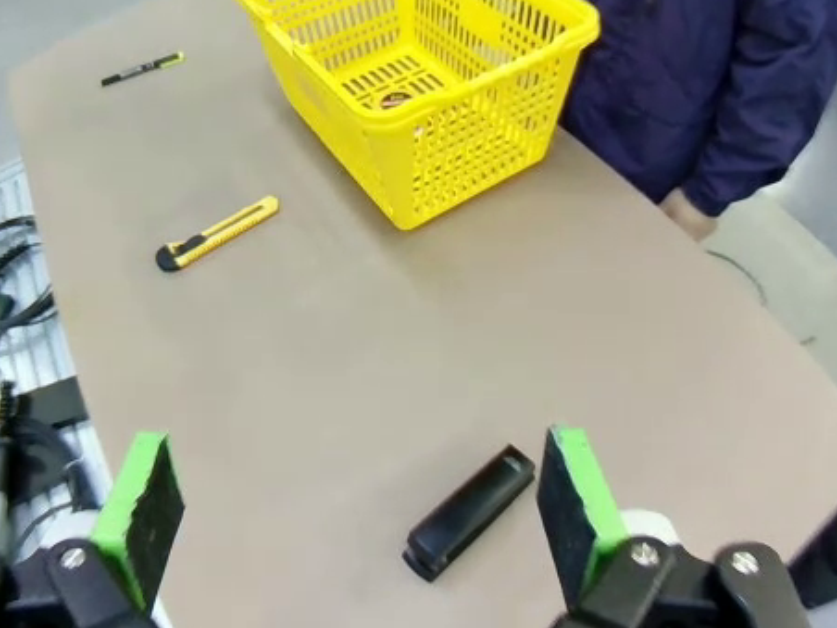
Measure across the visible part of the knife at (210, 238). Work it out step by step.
Actual size ≈ 14.4 cm
Edge pixels: (157, 264), (278, 207)
Apparent size = √((278 - 157)² + (264 - 207)²) = 134 px
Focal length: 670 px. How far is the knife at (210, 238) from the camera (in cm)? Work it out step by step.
Depth = focal length × actual size / apparent size = 670 × 14.4 / 134 = 72.0 cm
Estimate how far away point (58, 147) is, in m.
0.87
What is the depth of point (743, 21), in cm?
57.2
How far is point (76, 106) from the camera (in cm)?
92.3
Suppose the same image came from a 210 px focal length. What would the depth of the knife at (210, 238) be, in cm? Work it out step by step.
Depth = focal length × actual size / apparent size = 210 × 14.4 / 134 = 22.6 cm
